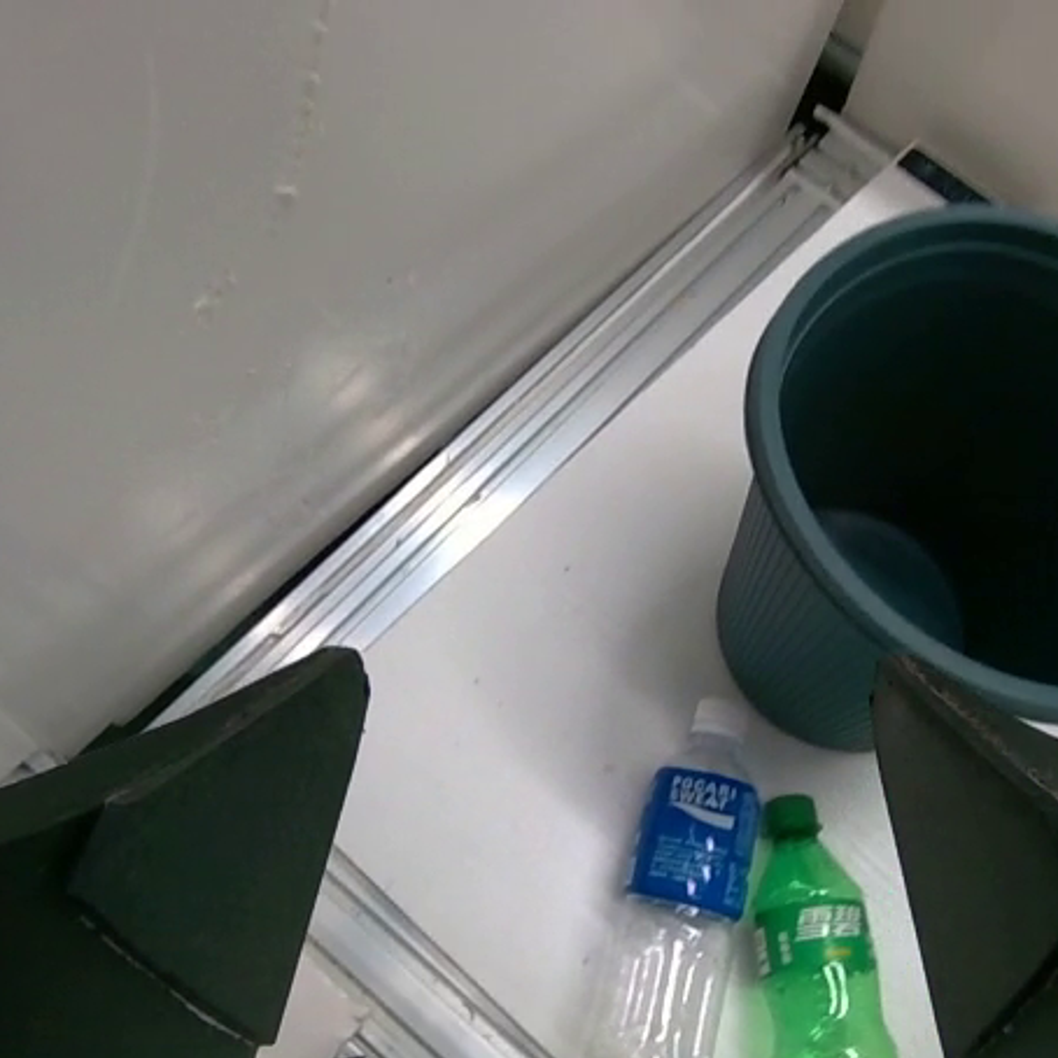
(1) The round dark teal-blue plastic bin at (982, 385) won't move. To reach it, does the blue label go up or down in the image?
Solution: Up.
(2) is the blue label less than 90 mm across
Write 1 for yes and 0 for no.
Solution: 1
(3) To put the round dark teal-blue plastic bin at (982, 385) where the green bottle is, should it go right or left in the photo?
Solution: Left.
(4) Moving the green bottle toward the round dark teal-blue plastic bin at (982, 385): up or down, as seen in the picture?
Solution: Up.
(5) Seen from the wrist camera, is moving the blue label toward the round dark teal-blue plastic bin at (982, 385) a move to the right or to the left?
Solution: Right.
